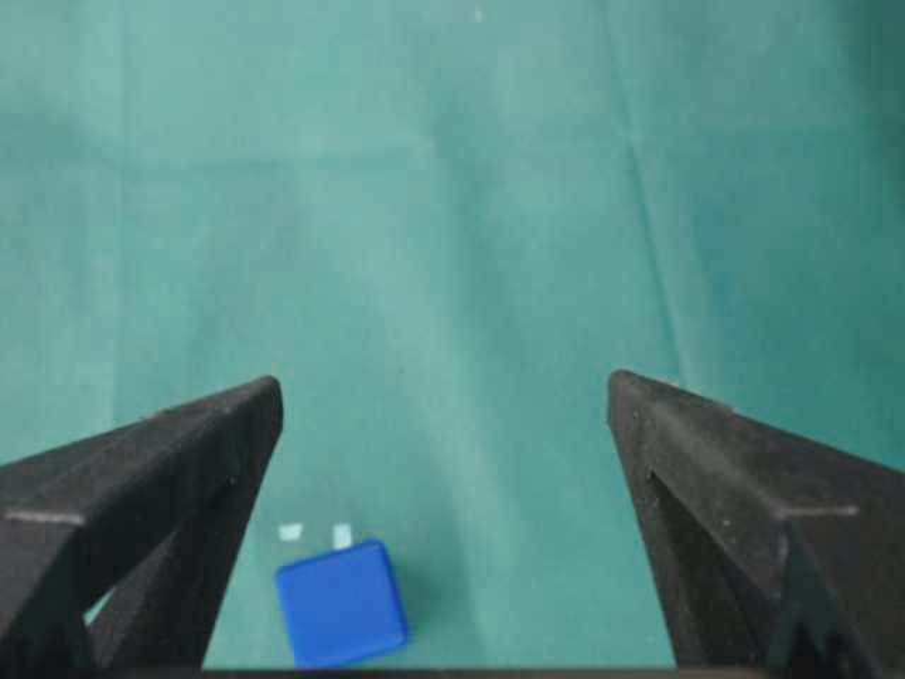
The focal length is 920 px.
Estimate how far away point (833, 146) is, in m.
0.425
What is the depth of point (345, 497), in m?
0.372
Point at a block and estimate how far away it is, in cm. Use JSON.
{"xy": [341, 604], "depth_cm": 31.0}
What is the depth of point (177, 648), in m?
0.116
